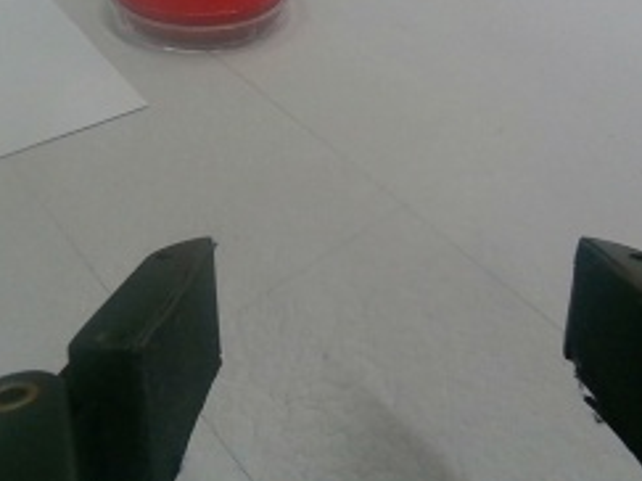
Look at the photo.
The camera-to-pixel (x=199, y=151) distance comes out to 20 cm.
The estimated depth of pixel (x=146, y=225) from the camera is 18 cm.
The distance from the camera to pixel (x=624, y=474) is 14 cm.
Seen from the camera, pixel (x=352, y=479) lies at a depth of 13 cm.
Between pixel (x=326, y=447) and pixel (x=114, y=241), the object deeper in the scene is pixel (x=114, y=241).
